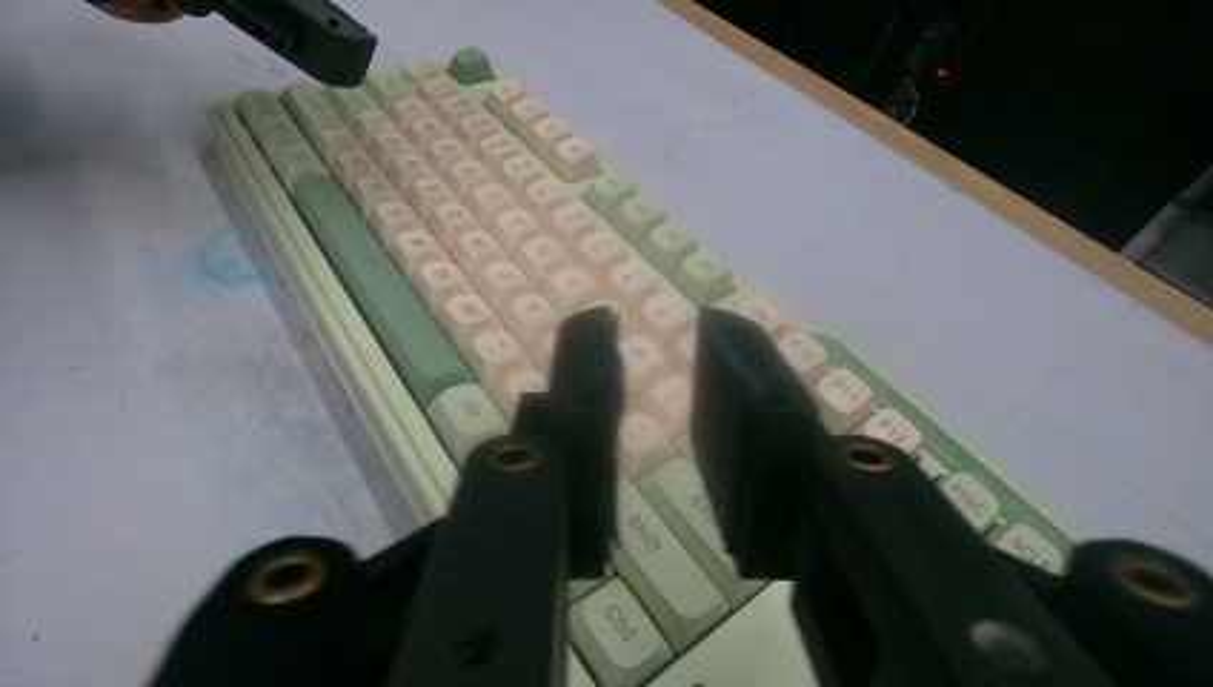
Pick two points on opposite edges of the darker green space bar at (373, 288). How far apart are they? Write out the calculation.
Actual size ≈ 1.7 cm
Edges: (356, 300), (398, 271)
Apparent size = √((398 − 356)² + (300 − 271)²) = 51 px
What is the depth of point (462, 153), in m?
0.26
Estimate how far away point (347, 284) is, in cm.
21.0
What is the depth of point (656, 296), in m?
0.21
